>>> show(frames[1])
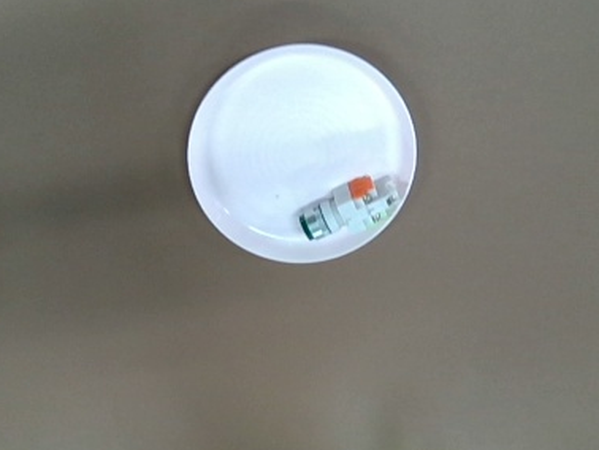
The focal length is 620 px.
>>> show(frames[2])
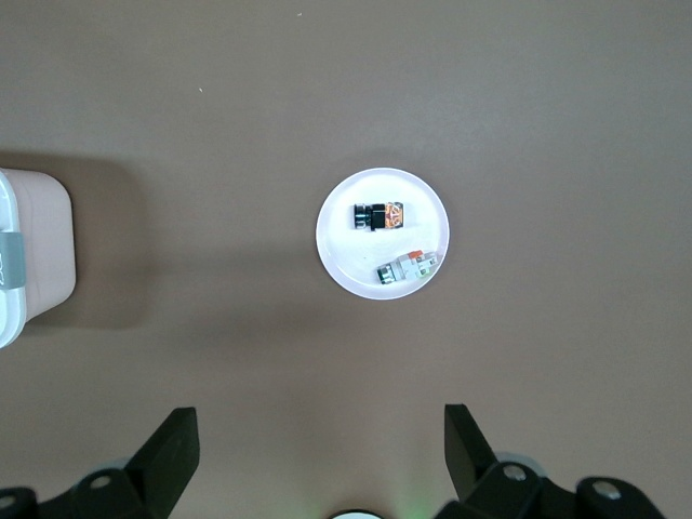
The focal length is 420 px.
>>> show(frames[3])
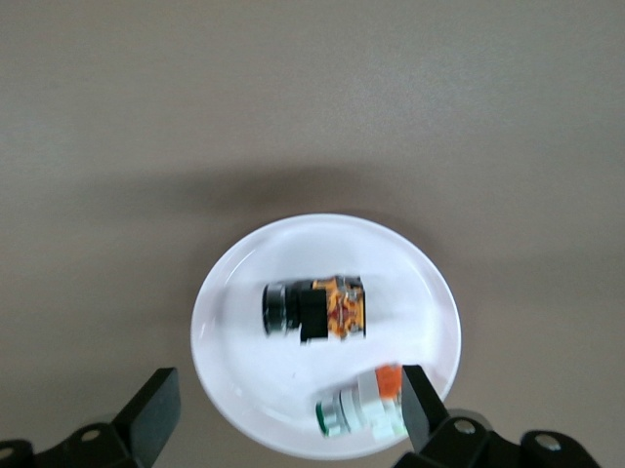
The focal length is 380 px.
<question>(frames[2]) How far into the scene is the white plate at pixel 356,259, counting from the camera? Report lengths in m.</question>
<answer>0.602 m.</answer>
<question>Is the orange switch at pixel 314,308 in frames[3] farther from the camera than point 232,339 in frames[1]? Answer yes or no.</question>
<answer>No.</answer>
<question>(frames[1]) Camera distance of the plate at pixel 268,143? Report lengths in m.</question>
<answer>0.503 m.</answer>
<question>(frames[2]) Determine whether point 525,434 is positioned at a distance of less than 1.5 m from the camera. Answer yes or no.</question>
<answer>Yes.</answer>
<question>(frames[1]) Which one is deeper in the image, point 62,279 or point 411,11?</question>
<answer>Point 62,279.</answer>
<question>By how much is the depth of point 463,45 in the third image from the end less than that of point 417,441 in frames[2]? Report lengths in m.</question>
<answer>0.175 m.</answer>
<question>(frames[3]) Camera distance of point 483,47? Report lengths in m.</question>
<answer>0.227 m.</answer>
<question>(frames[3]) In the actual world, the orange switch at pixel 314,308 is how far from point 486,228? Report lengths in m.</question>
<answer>0.127 m.</answer>
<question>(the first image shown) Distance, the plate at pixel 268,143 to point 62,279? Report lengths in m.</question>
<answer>0.229 m.</answer>
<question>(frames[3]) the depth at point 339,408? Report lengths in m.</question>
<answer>0.265 m.</answer>
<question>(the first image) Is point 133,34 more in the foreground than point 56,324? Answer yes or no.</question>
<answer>Yes.</answer>
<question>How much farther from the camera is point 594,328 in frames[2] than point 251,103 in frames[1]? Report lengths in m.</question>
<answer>0.121 m.</answer>
